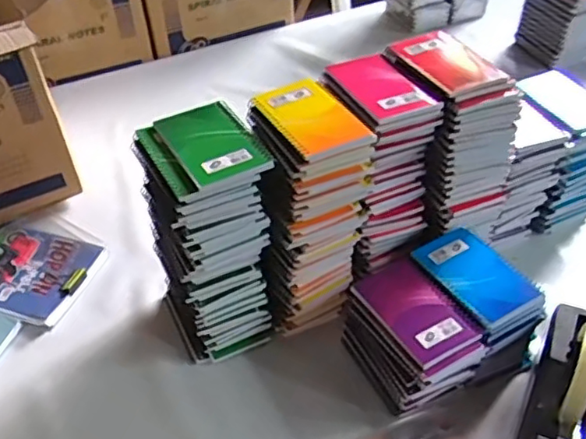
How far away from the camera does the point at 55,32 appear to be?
1.28 m

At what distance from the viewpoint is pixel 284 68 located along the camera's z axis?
1366 mm

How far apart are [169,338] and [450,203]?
1.341 ft

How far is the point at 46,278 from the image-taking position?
87.5 centimetres

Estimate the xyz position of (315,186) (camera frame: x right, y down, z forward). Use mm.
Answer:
(24, -35, 642)

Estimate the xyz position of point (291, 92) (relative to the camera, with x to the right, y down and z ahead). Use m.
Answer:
(-0.003, -0.148, 0.708)

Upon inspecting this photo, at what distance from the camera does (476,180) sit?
76.7 centimetres

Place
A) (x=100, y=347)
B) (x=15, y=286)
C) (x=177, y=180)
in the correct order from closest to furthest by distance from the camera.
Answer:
(x=177, y=180), (x=100, y=347), (x=15, y=286)

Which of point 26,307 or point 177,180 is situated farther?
point 26,307

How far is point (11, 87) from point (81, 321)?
34.7cm

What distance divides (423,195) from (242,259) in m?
0.25

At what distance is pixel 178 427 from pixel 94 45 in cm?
94.5

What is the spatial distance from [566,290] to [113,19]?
1034 millimetres

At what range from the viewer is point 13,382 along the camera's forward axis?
73.9 cm

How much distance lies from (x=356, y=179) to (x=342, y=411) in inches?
10.71

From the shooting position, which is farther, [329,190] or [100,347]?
[100,347]

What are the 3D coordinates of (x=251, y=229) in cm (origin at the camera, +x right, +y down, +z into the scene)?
(-4.5, 1.1, 65.1)

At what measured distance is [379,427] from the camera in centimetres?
70.1

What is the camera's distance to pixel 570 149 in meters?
0.84

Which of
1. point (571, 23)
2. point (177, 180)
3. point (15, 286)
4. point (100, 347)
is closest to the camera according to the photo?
point (177, 180)

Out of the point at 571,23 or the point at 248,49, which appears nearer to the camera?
the point at 571,23

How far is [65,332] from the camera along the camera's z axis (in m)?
0.80

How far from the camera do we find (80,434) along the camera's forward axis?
2.246ft
